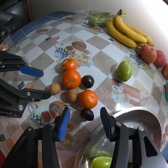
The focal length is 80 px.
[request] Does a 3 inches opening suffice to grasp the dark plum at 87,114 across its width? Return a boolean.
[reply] true
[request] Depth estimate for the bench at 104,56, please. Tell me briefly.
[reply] Roughly 8.4 inches from the viewpoint.
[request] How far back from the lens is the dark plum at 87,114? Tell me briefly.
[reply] Depth: 5.4 inches.
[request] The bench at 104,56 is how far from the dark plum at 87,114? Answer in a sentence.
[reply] The distance is about 6.6 inches.
